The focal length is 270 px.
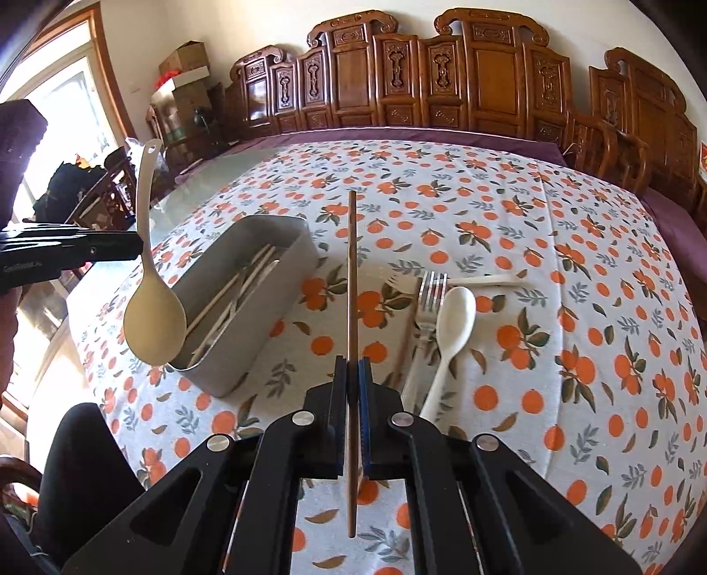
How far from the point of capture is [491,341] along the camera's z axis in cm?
21.6

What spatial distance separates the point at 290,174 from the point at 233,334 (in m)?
0.459

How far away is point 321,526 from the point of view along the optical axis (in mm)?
142

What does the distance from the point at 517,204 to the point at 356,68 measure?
1237 mm

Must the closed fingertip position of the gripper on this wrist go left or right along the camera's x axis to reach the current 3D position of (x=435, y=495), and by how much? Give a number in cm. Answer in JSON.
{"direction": "right", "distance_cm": 1.7}

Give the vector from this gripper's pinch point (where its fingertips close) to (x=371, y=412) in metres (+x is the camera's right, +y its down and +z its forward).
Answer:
(0.005, 0.000, -0.048)

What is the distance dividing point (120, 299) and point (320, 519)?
500mm

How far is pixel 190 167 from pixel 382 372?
176.4cm

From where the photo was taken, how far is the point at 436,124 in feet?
3.371

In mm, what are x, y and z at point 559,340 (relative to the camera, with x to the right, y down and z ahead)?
(194, 39, 198)

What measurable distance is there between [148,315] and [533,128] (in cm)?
134.8

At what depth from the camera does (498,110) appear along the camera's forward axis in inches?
33.15

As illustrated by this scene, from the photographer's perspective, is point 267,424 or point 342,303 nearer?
point 267,424

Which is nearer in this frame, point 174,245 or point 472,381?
point 472,381

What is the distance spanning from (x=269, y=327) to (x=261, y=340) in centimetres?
1.5

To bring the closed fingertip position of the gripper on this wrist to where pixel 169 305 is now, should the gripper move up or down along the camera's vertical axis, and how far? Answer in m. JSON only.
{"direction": "up", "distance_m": 0.031}

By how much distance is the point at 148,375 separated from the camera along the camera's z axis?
9.96 inches

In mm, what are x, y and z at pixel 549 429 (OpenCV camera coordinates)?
(154, 102, 152)

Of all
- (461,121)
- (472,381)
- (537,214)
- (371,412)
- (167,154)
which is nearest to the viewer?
(371,412)

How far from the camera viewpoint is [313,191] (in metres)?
0.467

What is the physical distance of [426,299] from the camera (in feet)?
0.846

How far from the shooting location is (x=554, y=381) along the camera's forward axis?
0.176 m

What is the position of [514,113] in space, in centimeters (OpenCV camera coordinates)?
(69.6, -79.4, 81.0)

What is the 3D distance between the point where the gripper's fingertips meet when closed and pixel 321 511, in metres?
0.119

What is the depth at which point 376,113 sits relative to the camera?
1.126 m

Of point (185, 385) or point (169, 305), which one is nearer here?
point (169, 305)

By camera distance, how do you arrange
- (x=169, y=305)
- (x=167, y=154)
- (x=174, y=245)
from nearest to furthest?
(x=169, y=305) → (x=174, y=245) → (x=167, y=154)
